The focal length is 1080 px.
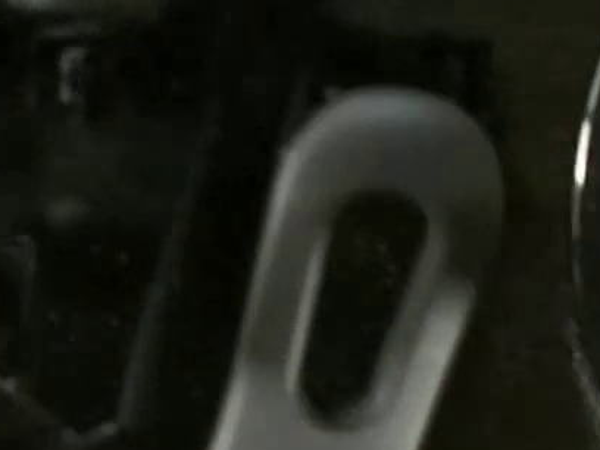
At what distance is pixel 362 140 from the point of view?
234 mm

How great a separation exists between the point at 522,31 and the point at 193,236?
0.081 meters

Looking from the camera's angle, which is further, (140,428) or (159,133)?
(140,428)

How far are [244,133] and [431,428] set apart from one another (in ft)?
0.270

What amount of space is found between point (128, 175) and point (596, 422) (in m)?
0.121

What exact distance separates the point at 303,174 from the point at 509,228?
0.152 feet

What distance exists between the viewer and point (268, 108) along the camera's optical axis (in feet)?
0.753

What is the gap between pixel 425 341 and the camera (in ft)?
0.821

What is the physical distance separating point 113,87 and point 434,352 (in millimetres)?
93

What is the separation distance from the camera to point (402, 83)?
0.231 metres

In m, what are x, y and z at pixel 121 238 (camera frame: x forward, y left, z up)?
(0.235, 0.039, -0.003)

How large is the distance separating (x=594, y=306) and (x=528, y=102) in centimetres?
4.9

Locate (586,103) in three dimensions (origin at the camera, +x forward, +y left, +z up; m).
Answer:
(0.236, -0.059, 0.026)

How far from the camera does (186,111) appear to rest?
22.8 cm

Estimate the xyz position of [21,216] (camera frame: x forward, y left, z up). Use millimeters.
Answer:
(231, 61, 2)

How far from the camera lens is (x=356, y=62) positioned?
22.8cm

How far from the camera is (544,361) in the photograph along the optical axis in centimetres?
25.5

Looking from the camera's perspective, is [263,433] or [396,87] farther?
[263,433]

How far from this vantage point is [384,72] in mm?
230

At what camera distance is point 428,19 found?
0.227 meters
